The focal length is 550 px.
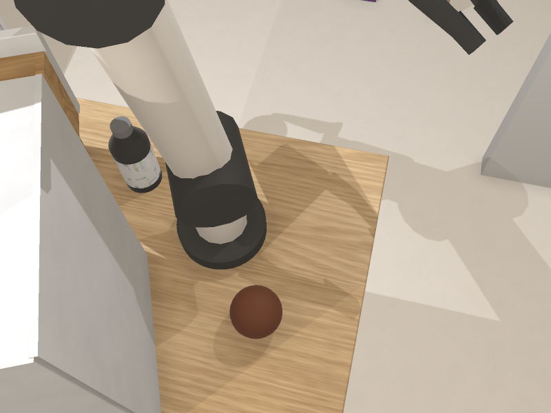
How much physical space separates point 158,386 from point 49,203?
0.384m

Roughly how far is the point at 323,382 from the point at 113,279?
32.0 centimetres

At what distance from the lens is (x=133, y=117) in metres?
0.966

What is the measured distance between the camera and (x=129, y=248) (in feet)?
2.355

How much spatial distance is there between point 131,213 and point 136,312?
22.5cm

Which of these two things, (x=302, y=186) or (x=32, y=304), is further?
(x=302, y=186)

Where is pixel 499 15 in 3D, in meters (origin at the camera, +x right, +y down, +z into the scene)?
(0.256, -0.219, 0.630)

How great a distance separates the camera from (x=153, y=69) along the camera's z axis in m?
0.479

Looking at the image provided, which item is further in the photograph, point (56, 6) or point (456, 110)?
point (456, 110)

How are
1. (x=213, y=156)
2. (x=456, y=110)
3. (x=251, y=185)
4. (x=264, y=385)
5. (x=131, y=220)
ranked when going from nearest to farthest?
(x=213, y=156) → (x=251, y=185) → (x=264, y=385) → (x=131, y=220) → (x=456, y=110)

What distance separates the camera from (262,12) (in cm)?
235.7

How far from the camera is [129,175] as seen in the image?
33.28 inches

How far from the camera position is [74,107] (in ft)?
2.033

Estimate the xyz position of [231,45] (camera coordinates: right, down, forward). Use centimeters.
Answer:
(-18.3, -66.3, 227.1)

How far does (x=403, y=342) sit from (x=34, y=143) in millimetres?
1430

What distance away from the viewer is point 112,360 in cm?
54.5

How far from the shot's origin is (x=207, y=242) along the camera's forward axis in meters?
0.808
